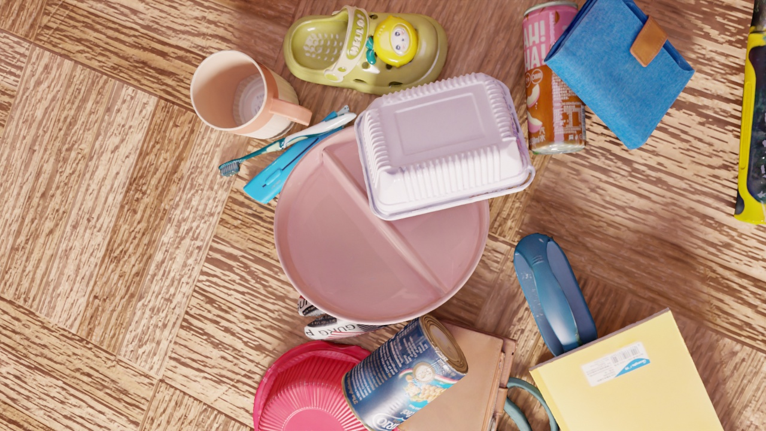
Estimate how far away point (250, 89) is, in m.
0.564
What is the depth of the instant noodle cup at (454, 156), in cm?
56.2
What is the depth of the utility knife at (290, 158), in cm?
64.5
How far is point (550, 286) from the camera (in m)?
0.537
